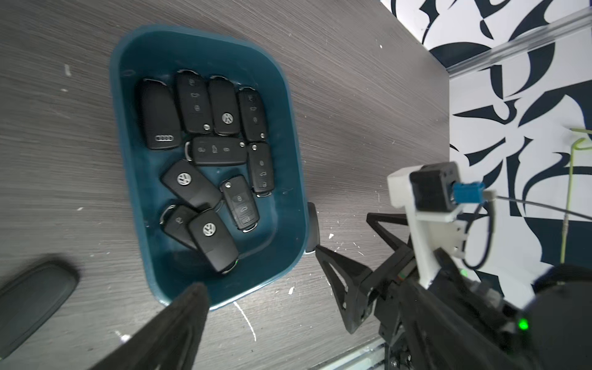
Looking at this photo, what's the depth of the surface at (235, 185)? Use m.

0.251 m

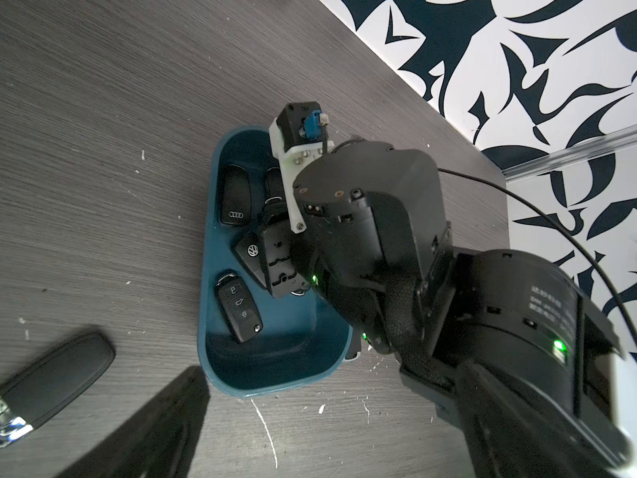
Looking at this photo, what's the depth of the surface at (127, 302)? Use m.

0.255 m

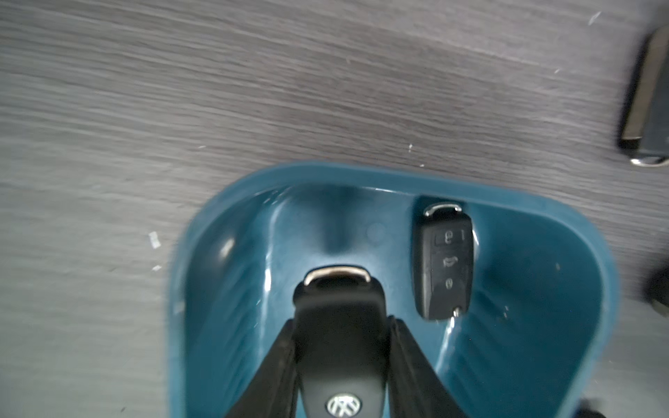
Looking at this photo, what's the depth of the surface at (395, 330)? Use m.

0.079 m

